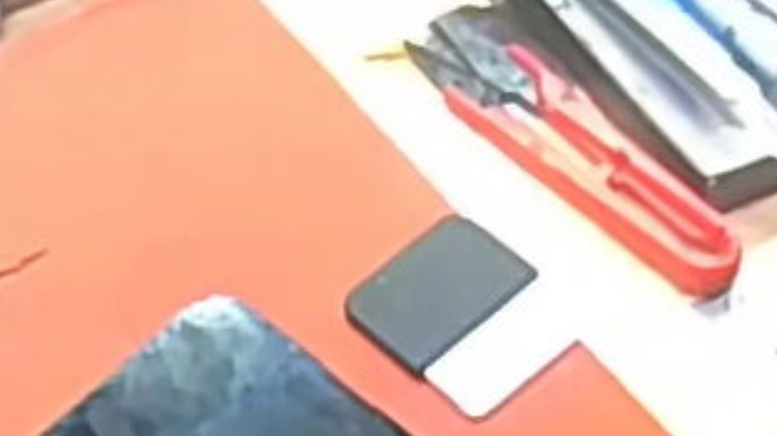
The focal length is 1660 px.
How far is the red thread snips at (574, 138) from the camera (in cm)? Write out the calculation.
Edge pixels: (432, 21), (729, 292)
Physical span ≈ 9.8 cm
Span in pixels = √((729 - 432)² + (292 - 21)²) = 402 px
Distance from the camera = focal length × physical span / span in pixels = 1660 × 9.8 / 402 = 40.5 cm
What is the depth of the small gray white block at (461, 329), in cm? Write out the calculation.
Edge pixels: (402, 248), (521, 390)
Physical span ≈ 4.1 cm
Span in pixels = √((521 - 402)² + (390 - 248)²) = 185 px
Distance from the camera = focal length × physical span / span in pixels = 1660 × 4.1 / 185 = 36.8 cm
